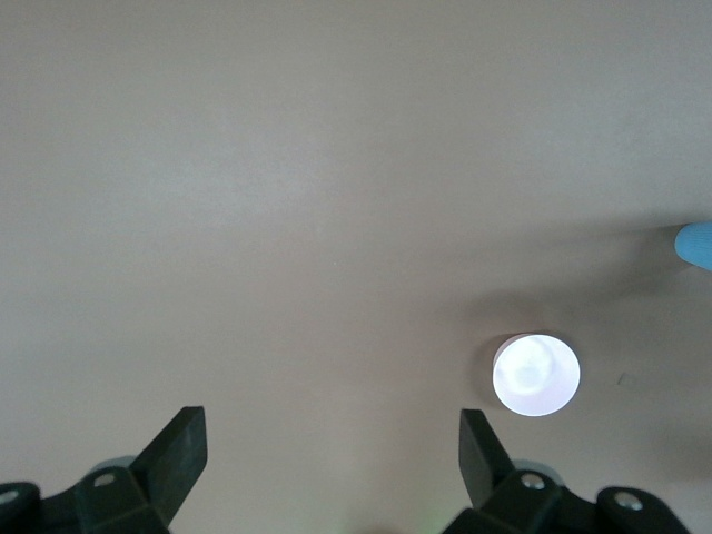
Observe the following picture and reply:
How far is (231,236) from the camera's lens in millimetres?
623

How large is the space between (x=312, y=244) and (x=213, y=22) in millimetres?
327

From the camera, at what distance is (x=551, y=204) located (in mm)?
594

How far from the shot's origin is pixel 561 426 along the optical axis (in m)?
0.644

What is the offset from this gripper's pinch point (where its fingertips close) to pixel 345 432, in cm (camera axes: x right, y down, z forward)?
(-1.1, 18.5, 49.9)

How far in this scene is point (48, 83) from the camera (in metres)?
0.601

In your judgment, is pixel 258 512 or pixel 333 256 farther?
pixel 258 512

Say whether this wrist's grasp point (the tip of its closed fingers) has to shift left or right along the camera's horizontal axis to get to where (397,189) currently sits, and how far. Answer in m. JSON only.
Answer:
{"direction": "right", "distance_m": 0.064}

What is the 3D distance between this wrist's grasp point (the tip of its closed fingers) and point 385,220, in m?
0.467

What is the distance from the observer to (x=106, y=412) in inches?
26.68

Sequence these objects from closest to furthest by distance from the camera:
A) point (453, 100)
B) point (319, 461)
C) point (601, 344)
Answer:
point (453, 100) < point (601, 344) < point (319, 461)

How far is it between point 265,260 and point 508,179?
361 millimetres

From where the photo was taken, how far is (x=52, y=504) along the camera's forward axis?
0.104 metres

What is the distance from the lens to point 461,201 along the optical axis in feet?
1.967

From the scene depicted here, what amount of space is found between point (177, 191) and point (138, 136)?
0.094 metres

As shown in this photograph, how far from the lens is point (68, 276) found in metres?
0.645

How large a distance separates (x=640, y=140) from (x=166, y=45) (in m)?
0.656

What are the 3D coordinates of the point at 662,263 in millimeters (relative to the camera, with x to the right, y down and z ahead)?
(425, -12, 599)

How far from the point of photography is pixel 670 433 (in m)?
0.638

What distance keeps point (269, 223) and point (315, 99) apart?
7.15 inches

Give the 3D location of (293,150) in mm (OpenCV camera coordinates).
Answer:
(-92, -169, 600)

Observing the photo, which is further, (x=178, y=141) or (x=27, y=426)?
(x=27, y=426)

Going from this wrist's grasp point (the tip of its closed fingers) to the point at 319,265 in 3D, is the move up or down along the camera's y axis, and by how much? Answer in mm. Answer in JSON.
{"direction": "up", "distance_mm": 72}

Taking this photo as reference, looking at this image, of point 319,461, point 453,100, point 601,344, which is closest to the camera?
point 453,100

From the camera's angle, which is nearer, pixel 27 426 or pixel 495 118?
pixel 495 118

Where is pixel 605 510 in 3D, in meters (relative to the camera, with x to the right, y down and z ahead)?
(0.054, 0.052, 0.093)

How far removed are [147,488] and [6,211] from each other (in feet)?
2.340
